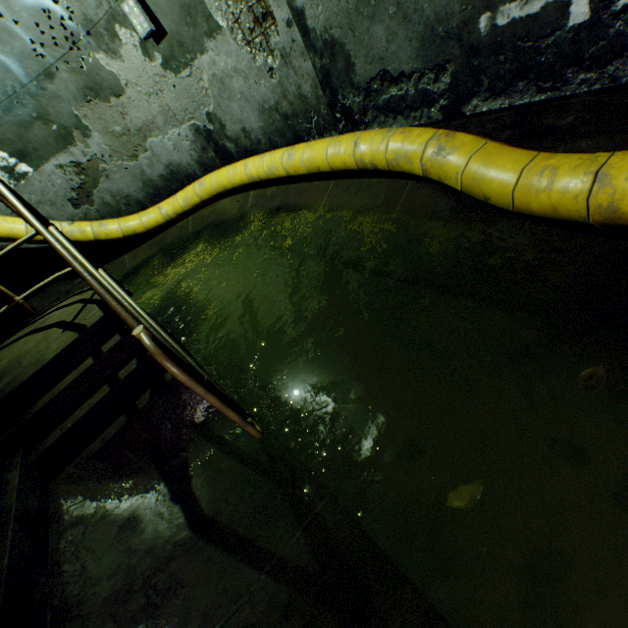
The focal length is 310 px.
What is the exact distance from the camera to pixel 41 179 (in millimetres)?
5742

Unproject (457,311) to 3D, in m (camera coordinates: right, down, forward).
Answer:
(1.06, -0.02, 2.32)

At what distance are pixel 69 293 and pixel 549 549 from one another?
7995 mm

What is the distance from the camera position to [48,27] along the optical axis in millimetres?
4531

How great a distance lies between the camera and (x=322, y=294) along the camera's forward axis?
10.6 feet

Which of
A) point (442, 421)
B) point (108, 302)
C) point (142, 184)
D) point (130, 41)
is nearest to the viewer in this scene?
point (108, 302)

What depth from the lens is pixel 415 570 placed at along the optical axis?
57.1 inches

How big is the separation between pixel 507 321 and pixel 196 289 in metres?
4.07

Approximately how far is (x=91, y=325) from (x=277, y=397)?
5.75 ft

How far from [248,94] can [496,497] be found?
533 centimetres

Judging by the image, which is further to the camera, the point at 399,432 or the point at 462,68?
the point at 462,68

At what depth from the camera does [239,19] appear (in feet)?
12.2

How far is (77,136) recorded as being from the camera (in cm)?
558

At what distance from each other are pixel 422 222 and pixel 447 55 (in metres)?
1.33

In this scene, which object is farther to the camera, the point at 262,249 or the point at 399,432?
the point at 262,249

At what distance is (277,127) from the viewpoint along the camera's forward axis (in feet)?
15.3

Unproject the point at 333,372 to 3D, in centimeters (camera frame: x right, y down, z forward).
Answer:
(15, 46, 247)

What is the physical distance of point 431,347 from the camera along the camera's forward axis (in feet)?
7.27

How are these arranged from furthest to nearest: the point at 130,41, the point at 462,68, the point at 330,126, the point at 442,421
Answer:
the point at 130,41
the point at 330,126
the point at 462,68
the point at 442,421

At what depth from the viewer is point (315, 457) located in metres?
2.05

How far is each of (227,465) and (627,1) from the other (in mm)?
3738

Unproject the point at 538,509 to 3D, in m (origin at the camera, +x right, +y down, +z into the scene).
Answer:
(1.00, 0.87, 1.40)

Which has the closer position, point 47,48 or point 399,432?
point 399,432
